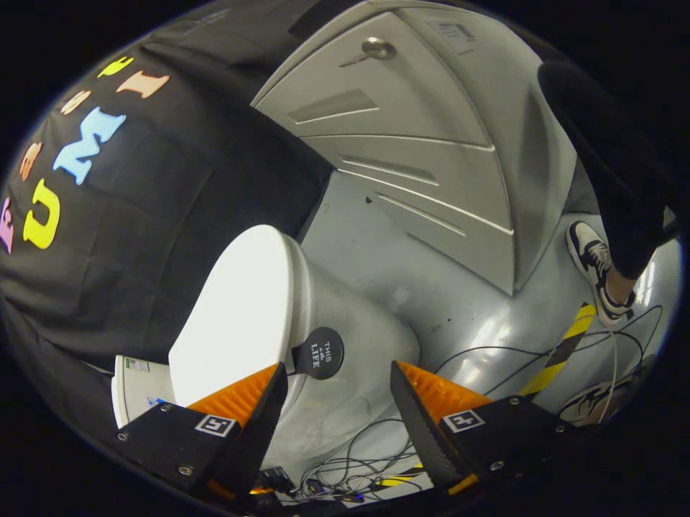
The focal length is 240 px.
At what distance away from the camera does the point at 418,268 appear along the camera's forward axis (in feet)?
2.137

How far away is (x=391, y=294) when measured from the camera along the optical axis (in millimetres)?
671

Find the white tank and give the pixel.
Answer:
(136, 388)

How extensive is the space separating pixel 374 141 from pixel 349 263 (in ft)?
2.007

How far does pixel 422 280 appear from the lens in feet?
2.060

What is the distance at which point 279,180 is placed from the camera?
1066 millimetres

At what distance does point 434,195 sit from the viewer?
0.284 m

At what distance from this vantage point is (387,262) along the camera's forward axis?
28.72 inches

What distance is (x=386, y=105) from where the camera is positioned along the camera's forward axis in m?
0.154

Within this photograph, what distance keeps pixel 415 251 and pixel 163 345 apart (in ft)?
4.006

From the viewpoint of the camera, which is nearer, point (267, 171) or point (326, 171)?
point (267, 171)

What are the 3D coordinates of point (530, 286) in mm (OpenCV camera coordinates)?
(437, 70, 424)

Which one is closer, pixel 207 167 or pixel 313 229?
pixel 207 167

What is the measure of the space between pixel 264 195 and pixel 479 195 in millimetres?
1010

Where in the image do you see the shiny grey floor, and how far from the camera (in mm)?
(484,329), 462 mm

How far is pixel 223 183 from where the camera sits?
87.9 centimetres

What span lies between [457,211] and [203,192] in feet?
3.148

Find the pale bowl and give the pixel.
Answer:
(355, 359)

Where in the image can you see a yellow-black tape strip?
[560,349]

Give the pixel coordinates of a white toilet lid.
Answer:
(233, 316)

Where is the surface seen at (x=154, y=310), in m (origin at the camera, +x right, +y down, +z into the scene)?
(-0.865, 0.260, 0.789)

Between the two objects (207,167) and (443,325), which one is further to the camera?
(207,167)
